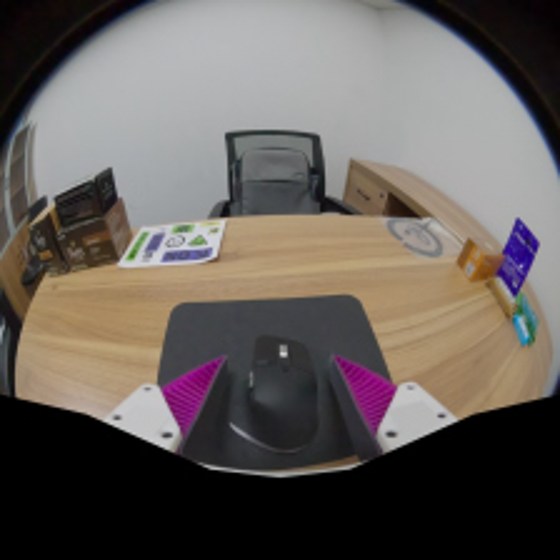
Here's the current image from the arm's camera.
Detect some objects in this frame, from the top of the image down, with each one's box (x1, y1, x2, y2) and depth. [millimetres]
black office chair: [210, 130, 360, 218], 741 mm
wooden cabinet: [342, 160, 420, 218], 1017 mm
sticker sheet: [118, 220, 225, 268], 368 mm
black mouse pad: [158, 295, 390, 470], 238 mm
black computer mouse: [230, 335, 318, 452], 148 mm

